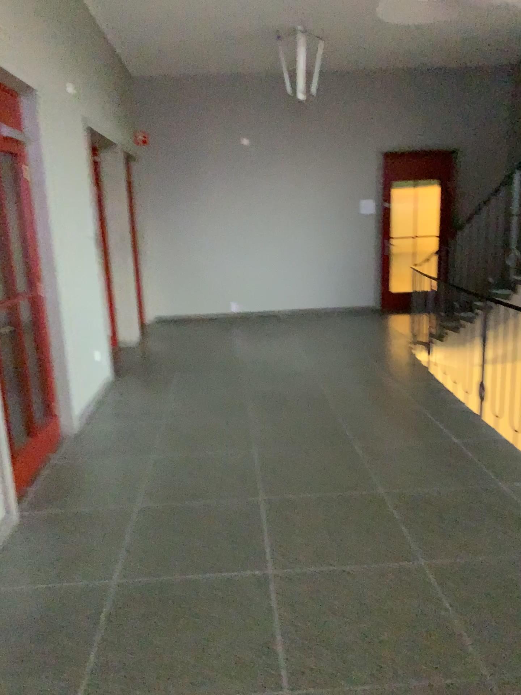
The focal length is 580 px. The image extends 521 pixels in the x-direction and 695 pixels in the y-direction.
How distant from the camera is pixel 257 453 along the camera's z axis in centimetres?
385

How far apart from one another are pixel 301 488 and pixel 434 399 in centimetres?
192

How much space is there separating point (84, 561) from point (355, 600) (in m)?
1.25

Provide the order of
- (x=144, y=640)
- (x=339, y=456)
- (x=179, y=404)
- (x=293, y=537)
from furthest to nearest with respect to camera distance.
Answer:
(x=179, y=404) → (x=339, y=456) → (x=293, y=537) → (x=144, y=640)

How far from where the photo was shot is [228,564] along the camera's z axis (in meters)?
2.63

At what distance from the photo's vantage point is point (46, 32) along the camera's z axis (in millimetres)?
3986

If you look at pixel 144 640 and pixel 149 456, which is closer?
pixel 144 640

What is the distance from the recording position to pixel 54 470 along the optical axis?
3.67m

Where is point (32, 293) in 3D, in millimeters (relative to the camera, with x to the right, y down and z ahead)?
(-1445, -297, 3668)

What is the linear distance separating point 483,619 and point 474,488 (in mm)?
1133

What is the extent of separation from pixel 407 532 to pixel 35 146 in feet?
10.6

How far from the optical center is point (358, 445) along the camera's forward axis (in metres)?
3.93

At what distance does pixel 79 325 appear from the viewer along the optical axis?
4.64m

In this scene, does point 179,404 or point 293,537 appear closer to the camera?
point 293,537

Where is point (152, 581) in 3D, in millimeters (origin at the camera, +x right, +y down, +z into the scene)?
(-470, 1055, 2520)

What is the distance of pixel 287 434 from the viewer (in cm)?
416

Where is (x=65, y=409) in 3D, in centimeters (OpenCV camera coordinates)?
(-139, 50, 413)

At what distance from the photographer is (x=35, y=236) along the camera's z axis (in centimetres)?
376

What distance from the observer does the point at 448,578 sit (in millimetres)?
2484

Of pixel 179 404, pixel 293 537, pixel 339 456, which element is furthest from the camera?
pixel 179 404

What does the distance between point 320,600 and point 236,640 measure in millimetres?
399

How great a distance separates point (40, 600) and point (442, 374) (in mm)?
3636
